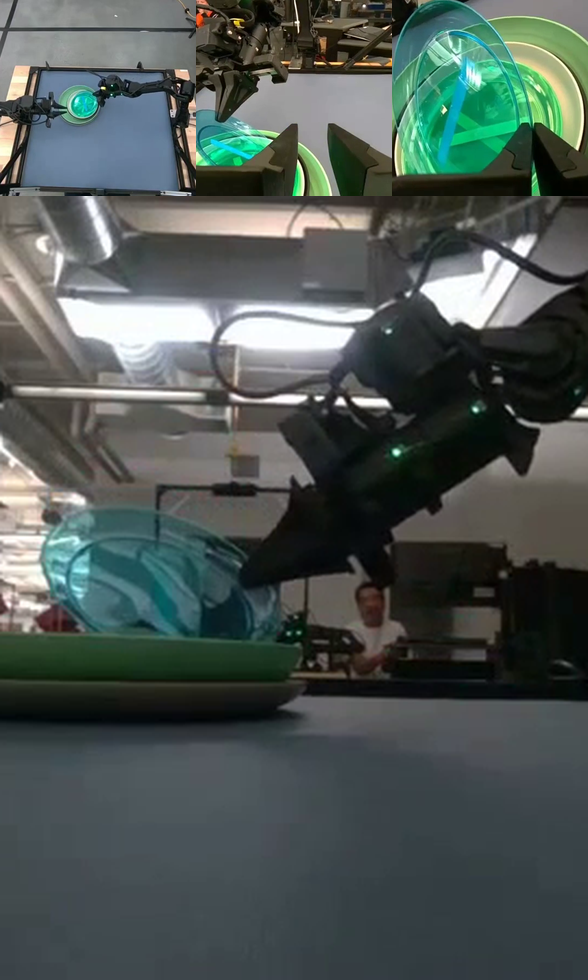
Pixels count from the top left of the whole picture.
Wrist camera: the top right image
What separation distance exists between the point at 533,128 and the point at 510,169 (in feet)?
0.135

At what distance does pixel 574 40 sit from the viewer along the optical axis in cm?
20.4

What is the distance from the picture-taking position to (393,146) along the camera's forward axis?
229 millimetres

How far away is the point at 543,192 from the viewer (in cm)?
8.3

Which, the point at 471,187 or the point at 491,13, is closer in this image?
the point at 471,187

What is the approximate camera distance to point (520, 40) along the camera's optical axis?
25.1 cm

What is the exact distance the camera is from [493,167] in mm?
61

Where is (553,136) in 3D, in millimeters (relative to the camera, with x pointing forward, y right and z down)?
(84, 27, 17)

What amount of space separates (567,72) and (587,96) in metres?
0.030

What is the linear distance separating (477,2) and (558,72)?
30.2 cm

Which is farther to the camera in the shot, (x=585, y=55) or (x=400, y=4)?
(x=400, y=4)

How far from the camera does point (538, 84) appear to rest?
0.194 m

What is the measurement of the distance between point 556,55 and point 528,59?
0.098 ft

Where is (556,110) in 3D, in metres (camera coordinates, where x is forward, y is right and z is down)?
(0.172, 0.059, 0.011)

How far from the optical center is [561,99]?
174 millimetres

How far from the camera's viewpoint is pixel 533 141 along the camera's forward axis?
0.083 meters

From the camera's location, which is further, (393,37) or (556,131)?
(393,37)
